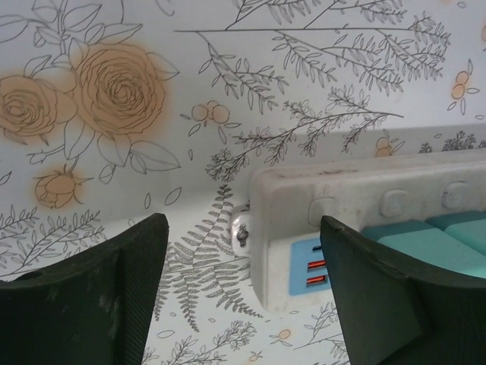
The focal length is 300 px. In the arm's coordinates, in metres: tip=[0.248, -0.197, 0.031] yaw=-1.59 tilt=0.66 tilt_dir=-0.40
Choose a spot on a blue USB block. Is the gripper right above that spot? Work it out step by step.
Blue USB block: pixel (307, 277)
Going straight down, the gripper lands at: (232, 206)
Offset right in the picture ≈ 0.035 m
Offset up in the picture ≈ -0.034 m
Picture right, in the arm's axes = (cos(yaw), sin(yaw)) = (cos(-1.59), sin(-1.59)) = (-0.019, -1.000)
Picture up, in the arm's axes = (-sin(yaw), cos(yaw)) = (1.000, -0.019)
Move = offset right × picture right + offset up × picture up = 0.035 × (-0.019, -1.000) + (-0.034) × (1.000, -0.019) = (-0.035, -0.034) m
Goal = tip + move = (0.248, -0.197) + (-0.035, -0.034) = (0.213, -0.231) m
Distance to move = √((-0.035)² + (-0.034)²) = 0.049 m
Lined up (within 0.02 m)? 0.049 ≥ 0.02, so no
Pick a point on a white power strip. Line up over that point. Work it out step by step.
White power strip: pixel (383, 190)
Going straight down, the gripper lands at: (232, 206)
Offset right in the picture ≈ 0.075 m
Offset up in the picture ≈ 0.012 m
Picture right, in the arm's axes = (cos(yaw), sin(yaw)) = (cos(-1.59), sin(-1.59)) = (-0.019, -1.000)
Picture up, in the arm's axes = (-sin(yaw), cos(yaw)) = (1.000, -0.019)
Move = offset right × picture right + offset up × picture up = 0.075 × (-0.019, -1.000) + 0.012 × (1.000, -0.019) = (0.011, -0.075) m
Goal = tip + move = (0.248, -0.197) + (0.011, -0.075) = (0.259, -0.272) m
Distance to move = √(0.011² + (-0.075)²) = 0.076 m
Lined up already (within 0.02 m)? 0.076 ≥ 0.02, so no
